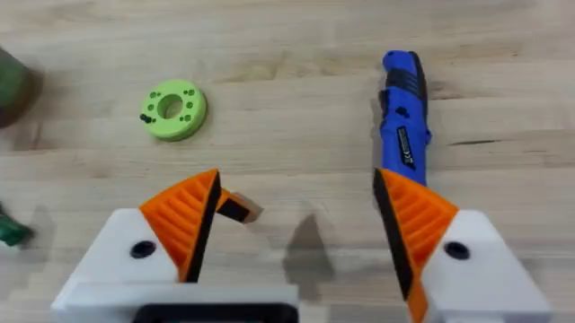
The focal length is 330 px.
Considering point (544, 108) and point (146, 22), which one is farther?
point (146, 22)

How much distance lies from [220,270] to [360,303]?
0.535ft

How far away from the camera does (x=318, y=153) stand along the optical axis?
41.2cm

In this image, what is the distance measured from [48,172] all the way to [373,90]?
0.471 meters

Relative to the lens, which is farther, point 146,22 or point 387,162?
point 146,22

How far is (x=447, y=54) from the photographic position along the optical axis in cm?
42.5

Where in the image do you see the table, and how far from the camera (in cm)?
(296,107), 43.8 cm

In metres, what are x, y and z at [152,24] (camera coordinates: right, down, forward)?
(-0.224, -0.213, 0.528)

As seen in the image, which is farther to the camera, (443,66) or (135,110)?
(135,110)

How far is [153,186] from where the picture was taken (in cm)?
43.6

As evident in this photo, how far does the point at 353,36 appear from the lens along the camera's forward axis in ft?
1.502

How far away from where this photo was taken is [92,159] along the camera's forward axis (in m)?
0.465

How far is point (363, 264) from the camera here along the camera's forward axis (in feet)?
1.193

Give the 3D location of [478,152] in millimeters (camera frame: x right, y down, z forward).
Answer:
(217, -4, 381)

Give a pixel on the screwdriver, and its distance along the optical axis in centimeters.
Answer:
(405,117), 36.7 centimeters

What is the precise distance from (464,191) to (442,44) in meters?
0.197

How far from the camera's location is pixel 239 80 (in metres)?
0.466

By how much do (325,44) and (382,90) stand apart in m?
0.106

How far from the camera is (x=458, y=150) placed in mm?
385
